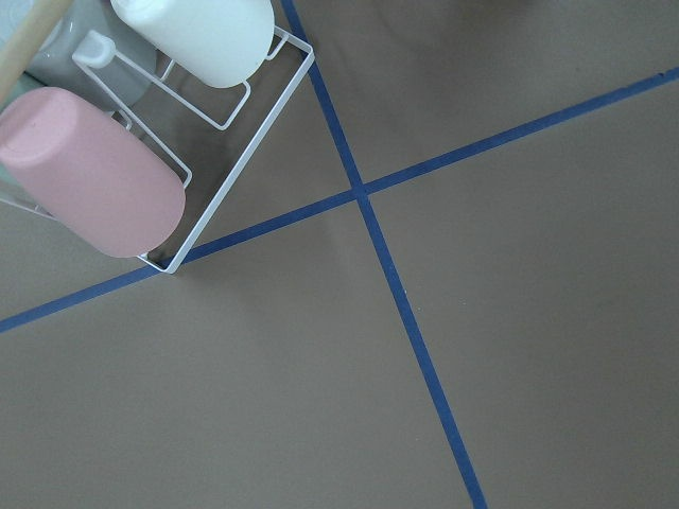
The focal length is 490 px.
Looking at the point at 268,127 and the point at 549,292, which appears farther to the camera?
the point at 268,127

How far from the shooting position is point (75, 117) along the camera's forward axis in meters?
0.269

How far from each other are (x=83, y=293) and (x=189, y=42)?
0.235 m

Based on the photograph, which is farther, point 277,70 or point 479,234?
point 277,70

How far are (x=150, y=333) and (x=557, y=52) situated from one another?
41.1 cm

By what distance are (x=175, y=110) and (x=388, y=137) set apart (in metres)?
0.187

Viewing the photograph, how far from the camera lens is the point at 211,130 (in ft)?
1.396

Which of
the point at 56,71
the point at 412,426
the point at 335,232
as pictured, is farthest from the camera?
the point at 335,232

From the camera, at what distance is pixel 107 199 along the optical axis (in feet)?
0.985

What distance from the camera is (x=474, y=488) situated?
1.218 feet

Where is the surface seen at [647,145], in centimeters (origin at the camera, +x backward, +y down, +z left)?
(-39.5, -9.0, -24.7)

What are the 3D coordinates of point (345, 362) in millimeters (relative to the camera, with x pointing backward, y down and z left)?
(-391, 83, -4)

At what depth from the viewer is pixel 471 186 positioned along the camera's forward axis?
40.3 centimetres

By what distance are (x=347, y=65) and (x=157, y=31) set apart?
0.183 metres

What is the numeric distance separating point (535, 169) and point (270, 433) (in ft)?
0.983

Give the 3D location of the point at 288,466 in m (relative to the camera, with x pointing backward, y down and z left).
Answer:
(-0.384, 0.162, 0.040)

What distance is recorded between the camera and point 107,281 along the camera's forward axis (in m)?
0.416

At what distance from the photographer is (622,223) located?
38.9 centimetres

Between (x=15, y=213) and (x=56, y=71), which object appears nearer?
(x=56, y=71)

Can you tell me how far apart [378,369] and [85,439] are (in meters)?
0.244

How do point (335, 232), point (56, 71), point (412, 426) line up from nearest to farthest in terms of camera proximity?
point (56, 71) → point (412, 426) → point (335, 232)

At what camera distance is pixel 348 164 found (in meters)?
0.413

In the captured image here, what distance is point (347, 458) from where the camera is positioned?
38.1 centimetres
